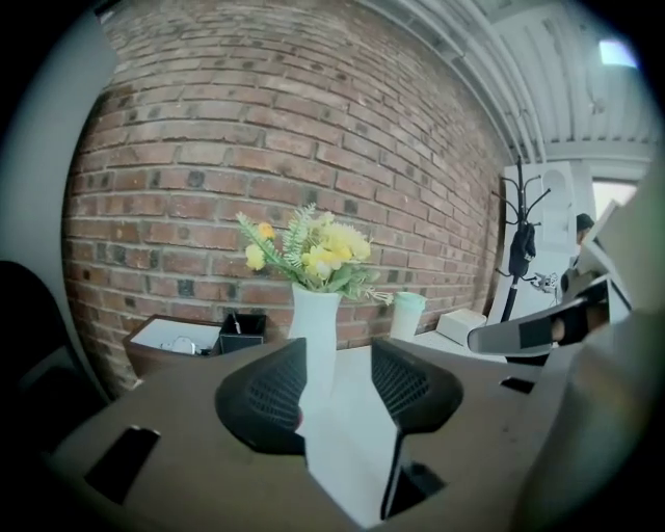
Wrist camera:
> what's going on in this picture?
a gripper with two black fingers is reaching toward a white vase of yellow flowers on a table by a brick wall, with a cup, some boxes and a coat rack around it.
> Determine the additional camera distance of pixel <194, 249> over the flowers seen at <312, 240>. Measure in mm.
around 58 millimetres
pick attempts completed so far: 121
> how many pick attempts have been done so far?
121 pick attempts
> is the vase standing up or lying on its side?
it's standing upright.
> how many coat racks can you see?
just one
